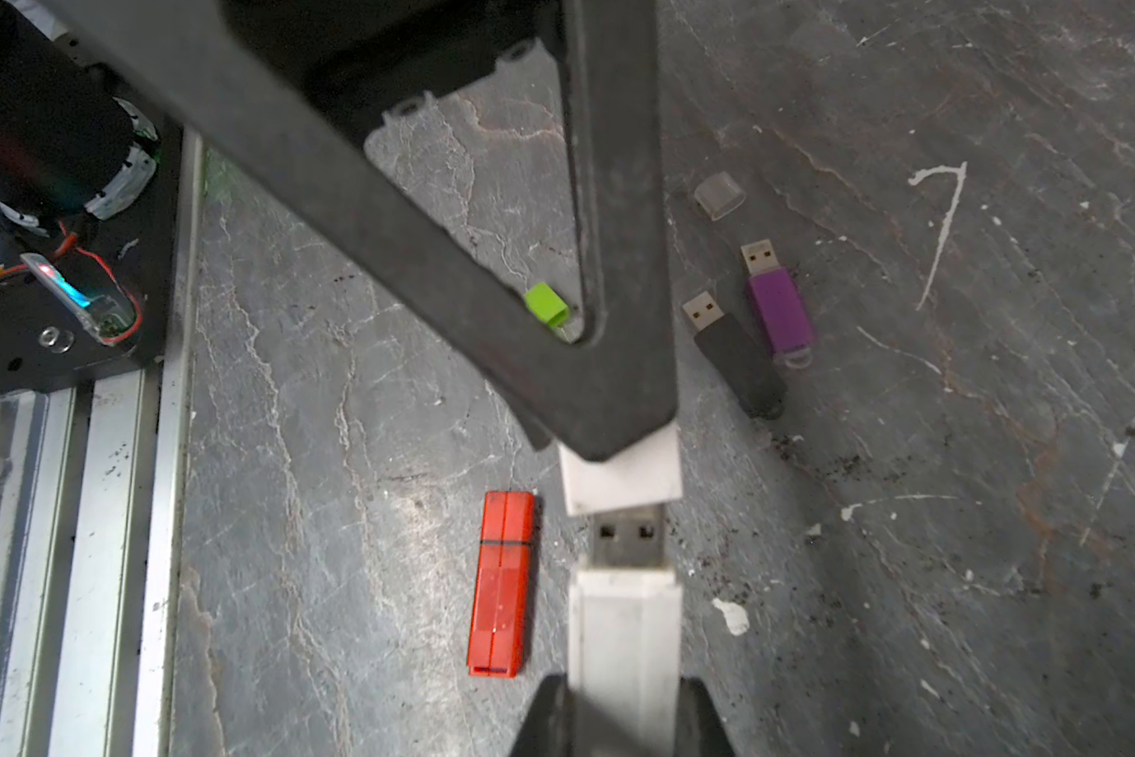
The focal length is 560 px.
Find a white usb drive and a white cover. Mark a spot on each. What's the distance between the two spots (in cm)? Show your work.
White usb drive: at (622, 637), depth ~ 8.7 cm
White cover: at (619, 478), depth ~ 8.2 cm
Gap across the image ~ 2.4 cm
Depth gap = 8.7 - 8.2 = 0.5 cm
Straight-line distance = sqrt(gap across the image**2 + depth gap**2) = sqrt(2.4**2 + 0.5**2) = 2.5 cm
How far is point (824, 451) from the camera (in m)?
0.199
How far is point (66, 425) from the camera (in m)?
0.227
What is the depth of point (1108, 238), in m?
0.218
